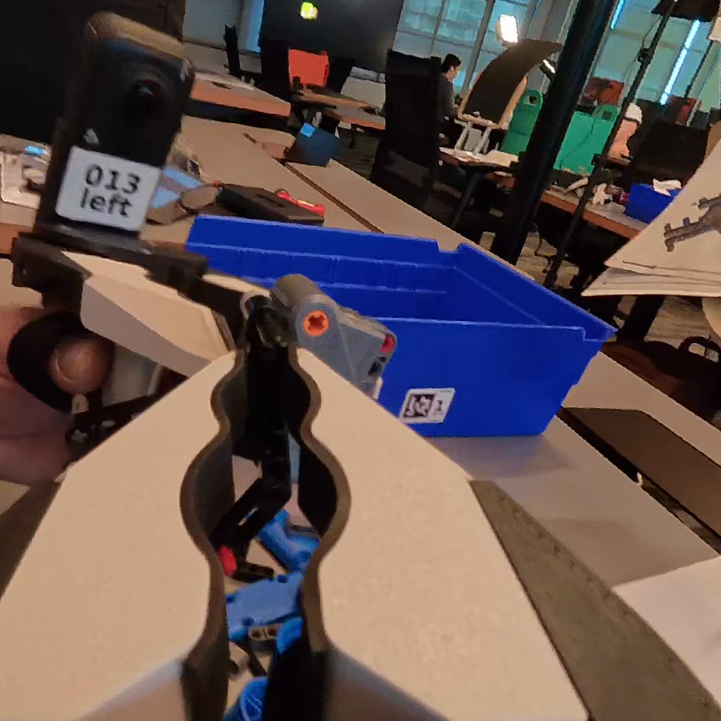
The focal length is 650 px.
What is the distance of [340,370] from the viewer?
16.6cm

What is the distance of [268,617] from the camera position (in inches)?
11.75

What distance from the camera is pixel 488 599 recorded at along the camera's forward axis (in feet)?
0.25

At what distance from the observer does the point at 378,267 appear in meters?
0.65

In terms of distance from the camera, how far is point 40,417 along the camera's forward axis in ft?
0.81

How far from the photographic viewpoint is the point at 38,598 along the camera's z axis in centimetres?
6.9

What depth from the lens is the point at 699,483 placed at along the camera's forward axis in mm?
566

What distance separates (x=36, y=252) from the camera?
0.20 metres
